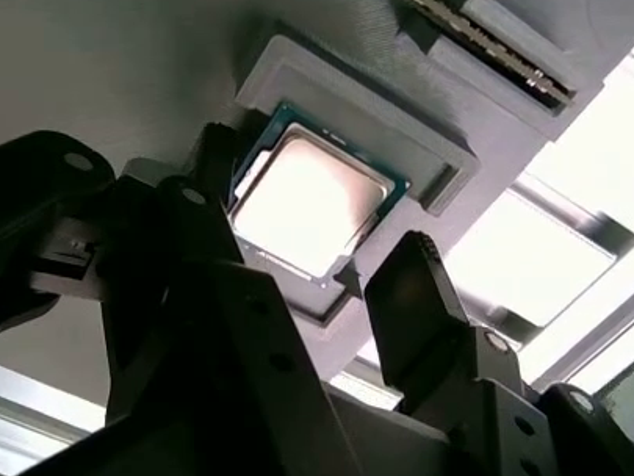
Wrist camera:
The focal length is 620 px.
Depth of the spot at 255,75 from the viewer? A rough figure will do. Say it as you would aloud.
Five inches
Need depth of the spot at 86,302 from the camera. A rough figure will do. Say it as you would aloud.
Seven inches
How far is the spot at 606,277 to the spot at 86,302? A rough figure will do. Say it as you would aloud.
Six inches
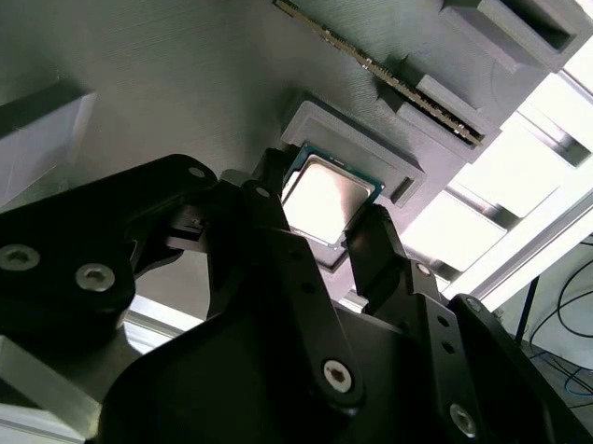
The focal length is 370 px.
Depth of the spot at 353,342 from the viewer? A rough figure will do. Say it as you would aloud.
Three inches
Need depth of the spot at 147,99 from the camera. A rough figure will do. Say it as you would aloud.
Five inches
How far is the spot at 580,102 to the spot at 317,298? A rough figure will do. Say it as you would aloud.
Six inches
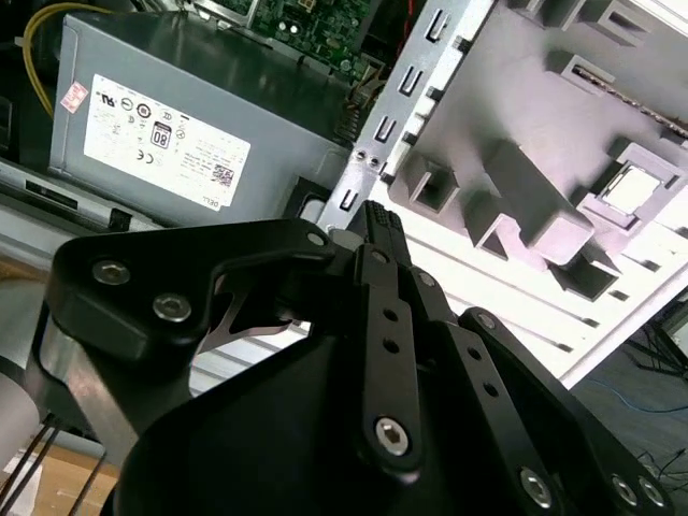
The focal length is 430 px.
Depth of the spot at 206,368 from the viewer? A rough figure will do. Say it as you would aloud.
Twenty inches
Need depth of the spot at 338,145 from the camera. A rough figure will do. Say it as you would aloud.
Eight inches
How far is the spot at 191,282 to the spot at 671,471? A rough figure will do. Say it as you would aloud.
One hundred inches
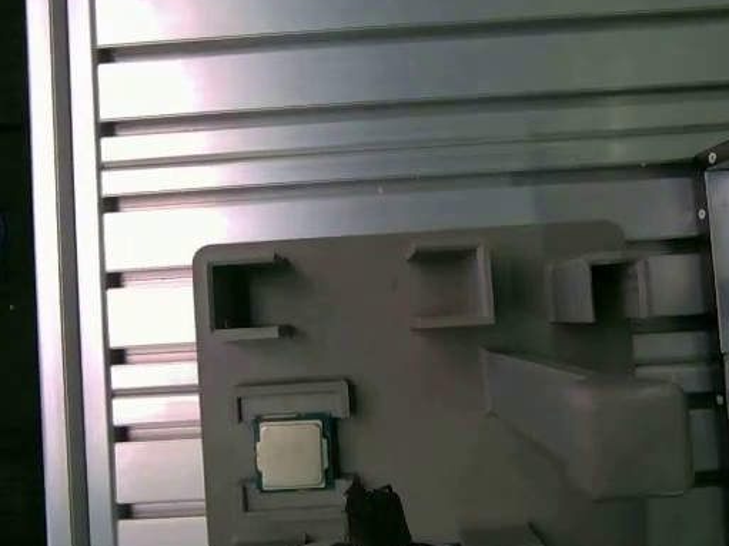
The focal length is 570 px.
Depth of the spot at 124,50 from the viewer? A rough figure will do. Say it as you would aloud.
Twelve inches
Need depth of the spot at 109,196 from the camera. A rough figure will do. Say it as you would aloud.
Twelve inches
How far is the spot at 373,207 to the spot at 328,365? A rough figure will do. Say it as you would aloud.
Three inches
